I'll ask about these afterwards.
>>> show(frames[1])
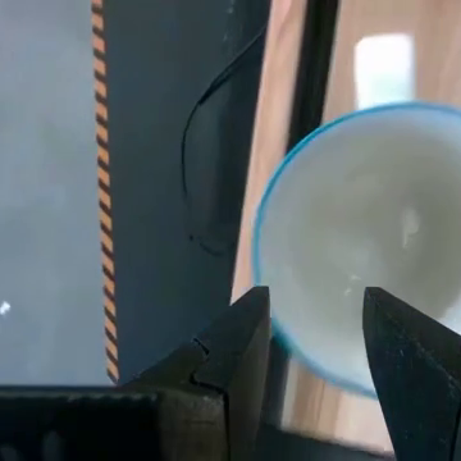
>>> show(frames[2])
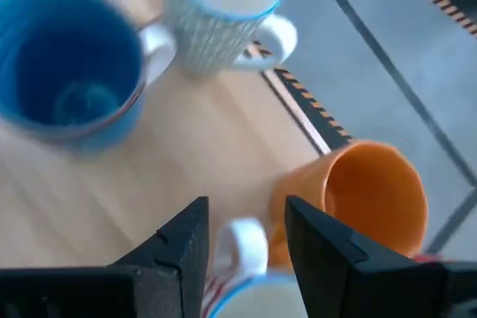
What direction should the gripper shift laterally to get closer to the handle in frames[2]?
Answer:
left
